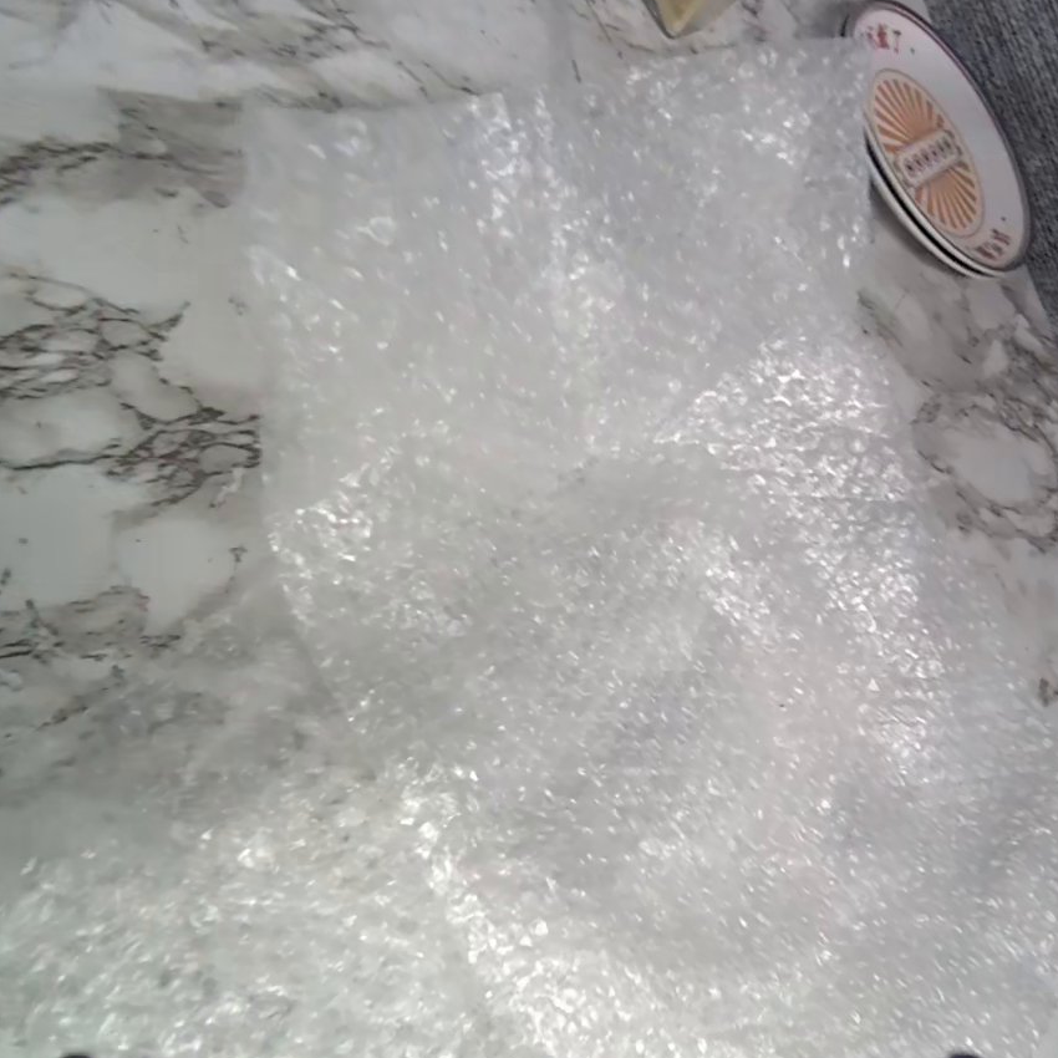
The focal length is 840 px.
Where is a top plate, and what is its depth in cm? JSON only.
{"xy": [937, 137], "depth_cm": 56.0}
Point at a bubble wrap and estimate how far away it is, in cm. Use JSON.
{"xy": [713, 853], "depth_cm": 30.5}
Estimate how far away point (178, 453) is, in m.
0.243
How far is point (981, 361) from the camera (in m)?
0.515
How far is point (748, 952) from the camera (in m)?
0.302
